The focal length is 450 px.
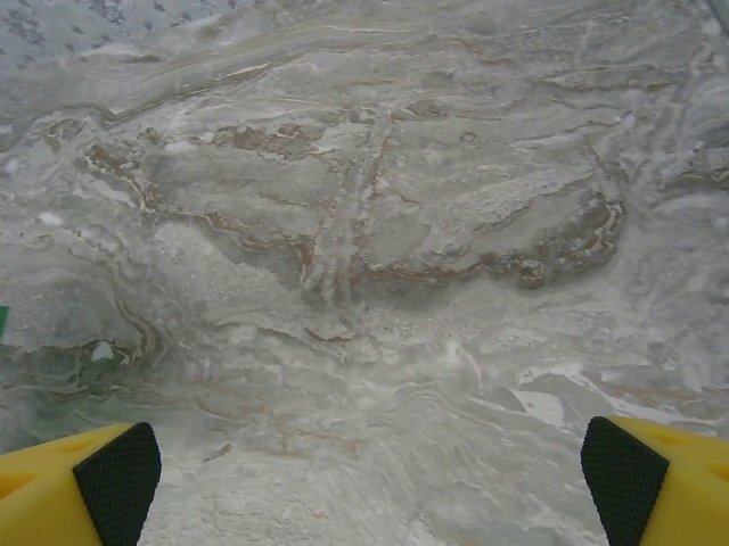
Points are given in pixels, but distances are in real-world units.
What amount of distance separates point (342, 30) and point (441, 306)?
33.7cm

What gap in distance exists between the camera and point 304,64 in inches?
18.77

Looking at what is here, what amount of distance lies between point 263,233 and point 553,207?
0.814ft

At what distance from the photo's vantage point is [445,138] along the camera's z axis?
40.2cm

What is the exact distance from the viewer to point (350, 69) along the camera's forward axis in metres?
0.460

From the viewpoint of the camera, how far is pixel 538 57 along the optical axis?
1.368ft

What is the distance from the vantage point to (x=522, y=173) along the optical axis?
0.373 m

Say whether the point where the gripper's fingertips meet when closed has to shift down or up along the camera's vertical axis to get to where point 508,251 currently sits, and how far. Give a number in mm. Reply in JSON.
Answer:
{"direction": "up", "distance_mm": 52}

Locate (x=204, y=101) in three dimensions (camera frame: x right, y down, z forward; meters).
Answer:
(-0.178, -0.189, 0.487)

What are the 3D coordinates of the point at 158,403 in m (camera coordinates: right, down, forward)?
(-0.169, 0.106, 0.360)

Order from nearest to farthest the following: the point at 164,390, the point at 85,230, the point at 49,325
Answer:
the point at 164,390
the point at 49,325
the point at 85,230

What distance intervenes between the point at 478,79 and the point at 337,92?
13.9cm

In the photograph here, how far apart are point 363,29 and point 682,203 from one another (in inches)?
13.91

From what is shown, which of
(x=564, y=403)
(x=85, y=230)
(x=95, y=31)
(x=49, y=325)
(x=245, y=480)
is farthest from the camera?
(x=95, y=31)

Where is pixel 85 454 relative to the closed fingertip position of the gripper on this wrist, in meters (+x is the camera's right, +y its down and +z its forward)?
(-0.049, -0.005, -0.018)

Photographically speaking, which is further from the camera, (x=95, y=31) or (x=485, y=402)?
(x=95, y=31)

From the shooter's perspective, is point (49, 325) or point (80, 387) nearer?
point (80, 387)

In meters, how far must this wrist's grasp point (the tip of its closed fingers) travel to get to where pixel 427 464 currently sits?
0.234

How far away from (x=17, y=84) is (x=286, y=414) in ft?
1.889

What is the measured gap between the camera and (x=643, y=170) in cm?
35.2

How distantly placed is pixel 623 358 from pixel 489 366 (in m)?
0.090

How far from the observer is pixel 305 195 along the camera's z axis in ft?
1.345

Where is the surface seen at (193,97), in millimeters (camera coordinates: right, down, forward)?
(-193, -197, 493)

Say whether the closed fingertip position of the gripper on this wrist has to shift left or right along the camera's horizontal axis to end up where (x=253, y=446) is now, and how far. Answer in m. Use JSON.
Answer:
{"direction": "left", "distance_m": 0.085}

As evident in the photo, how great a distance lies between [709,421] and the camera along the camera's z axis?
279mm

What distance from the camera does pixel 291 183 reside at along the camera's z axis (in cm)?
41.9

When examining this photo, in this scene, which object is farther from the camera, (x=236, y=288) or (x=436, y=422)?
(x=236, y=288)
